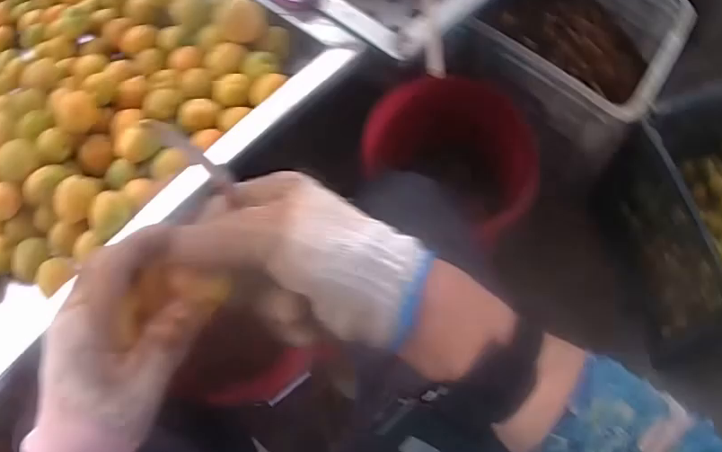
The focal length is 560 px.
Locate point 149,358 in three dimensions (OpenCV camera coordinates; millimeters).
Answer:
(-103, 66, 255)

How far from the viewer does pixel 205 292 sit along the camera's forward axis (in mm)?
284

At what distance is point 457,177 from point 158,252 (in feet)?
2.527

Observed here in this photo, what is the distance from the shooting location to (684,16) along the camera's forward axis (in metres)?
0.792

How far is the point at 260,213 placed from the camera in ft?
0.923

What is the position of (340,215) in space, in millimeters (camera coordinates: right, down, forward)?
(-10, -5, 287)

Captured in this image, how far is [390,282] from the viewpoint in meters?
0.272

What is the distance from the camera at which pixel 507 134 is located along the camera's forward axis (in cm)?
90.2

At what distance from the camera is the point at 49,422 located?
0.760 ft

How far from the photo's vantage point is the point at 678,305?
78.2cm

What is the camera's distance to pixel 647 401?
0.879ft

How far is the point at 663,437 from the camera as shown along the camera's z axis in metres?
0.254

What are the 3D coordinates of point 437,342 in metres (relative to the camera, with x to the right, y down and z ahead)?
(0.040, 0.060, 0.282)
